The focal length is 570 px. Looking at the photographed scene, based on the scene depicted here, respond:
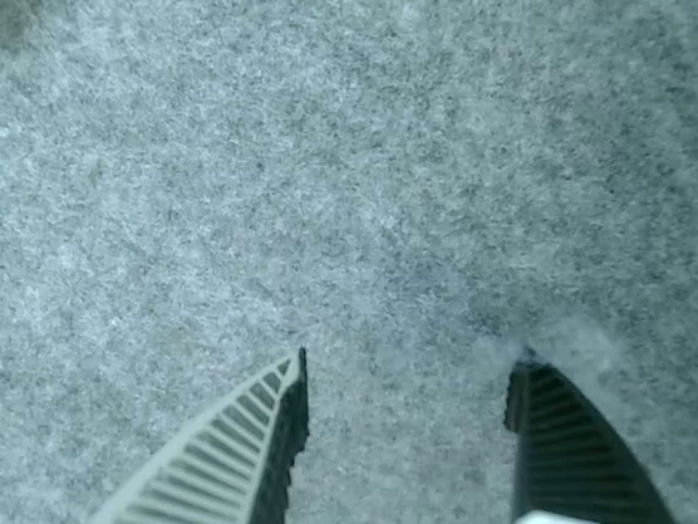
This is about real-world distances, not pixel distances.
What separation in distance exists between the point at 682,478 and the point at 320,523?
0.365 feet

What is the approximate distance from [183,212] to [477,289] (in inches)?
3.55

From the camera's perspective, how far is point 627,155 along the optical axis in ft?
0.522

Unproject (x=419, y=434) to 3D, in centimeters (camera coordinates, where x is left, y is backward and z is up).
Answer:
(-2.2, -17.3, -5.3)

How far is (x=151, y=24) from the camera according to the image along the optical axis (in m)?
0.164

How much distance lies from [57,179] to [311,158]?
0.077 m

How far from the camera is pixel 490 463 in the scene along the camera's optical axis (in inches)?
6.79

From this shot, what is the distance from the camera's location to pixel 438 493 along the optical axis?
0.574 ft

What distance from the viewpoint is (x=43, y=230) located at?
0.173 metres

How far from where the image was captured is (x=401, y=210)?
0.165 metres

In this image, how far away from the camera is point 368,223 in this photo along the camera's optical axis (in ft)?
0.546

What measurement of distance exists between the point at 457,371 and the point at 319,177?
0.071 metres

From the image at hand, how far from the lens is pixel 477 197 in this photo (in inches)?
6.44

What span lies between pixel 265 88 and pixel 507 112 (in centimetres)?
6.9

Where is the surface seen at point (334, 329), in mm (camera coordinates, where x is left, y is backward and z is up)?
(4, -171, -21)

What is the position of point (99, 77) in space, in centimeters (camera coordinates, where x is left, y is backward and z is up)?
(7.2, -16.7, 5.3)

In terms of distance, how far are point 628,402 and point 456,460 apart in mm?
54

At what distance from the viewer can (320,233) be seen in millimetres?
168
